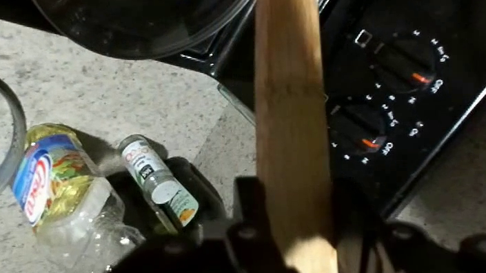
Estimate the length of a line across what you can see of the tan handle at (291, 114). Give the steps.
True size ≈ 2.4 cm
Opposite edges: (256, 117), (324, 112)
Size in pixels = sqrt((324 - 256)^2 + (117 - 112)^2) = 68 px
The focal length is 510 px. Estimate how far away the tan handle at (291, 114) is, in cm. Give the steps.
Distance = focal length * true size / size in pixels = 510 * 2.4 / 68 = 18.0 cm
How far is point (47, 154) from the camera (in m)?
0.580
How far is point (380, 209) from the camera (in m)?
0.486
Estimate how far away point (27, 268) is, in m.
0.777
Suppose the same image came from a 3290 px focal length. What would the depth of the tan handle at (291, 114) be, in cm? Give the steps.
Distance = focal length * true size / size in pixels = 3290 * 2.4 / 68 = 116.1 cm
